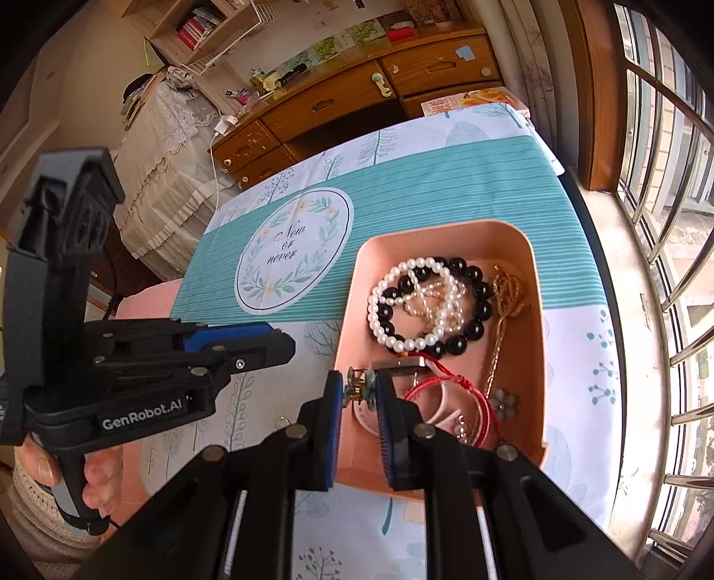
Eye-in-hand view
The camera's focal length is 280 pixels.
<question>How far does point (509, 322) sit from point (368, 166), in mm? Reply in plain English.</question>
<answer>The distance from point (368, 166) to point (509, 322) is 287 millimetres.</answer>
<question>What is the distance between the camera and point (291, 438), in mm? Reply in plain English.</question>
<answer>The range from the camera to point (291, 438) is 73 millimetres.</answer>
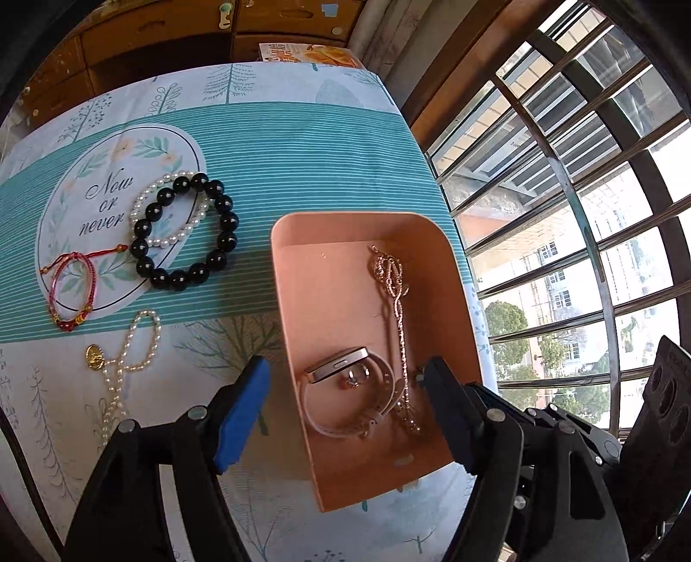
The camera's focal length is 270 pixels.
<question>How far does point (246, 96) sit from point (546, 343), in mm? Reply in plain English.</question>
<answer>The distance from point (546, 343) to point (246, 96) is 670 millimetres.</answer>
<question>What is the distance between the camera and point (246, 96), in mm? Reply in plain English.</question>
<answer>The range from the camera to point (246, 96) is 224 millimetres.</answer>
